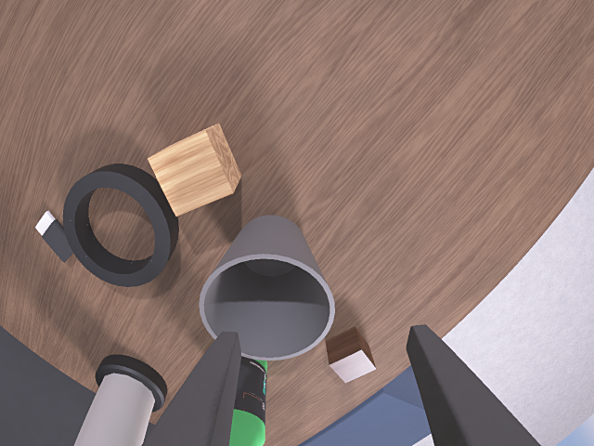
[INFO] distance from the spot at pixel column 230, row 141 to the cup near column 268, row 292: 12.1 cm.
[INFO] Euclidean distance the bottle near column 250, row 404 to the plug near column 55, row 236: 23.3 cm.
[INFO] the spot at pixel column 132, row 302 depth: 29.3 cm.
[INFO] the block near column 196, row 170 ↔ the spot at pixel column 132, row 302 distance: 17.4 cm.
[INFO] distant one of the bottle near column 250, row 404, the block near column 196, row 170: The bottle.
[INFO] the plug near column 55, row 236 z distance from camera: 25.3 cm.
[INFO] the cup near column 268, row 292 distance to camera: 26.3 cm.
